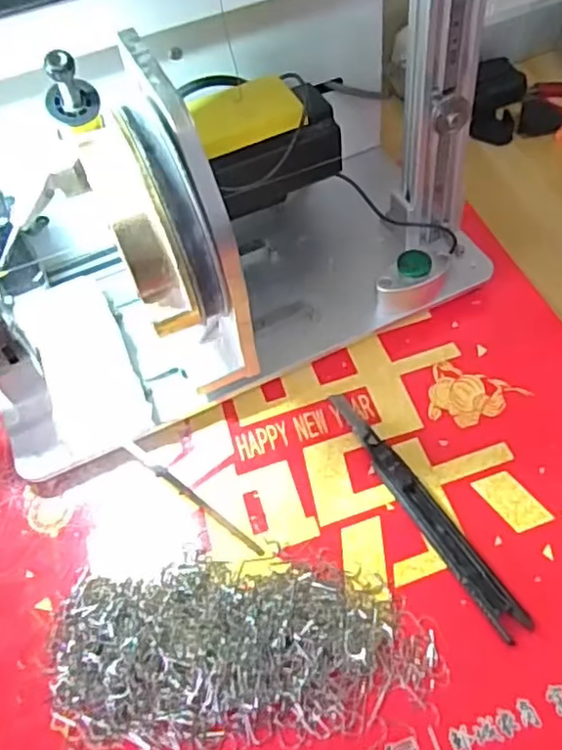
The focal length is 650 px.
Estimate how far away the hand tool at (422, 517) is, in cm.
38.0
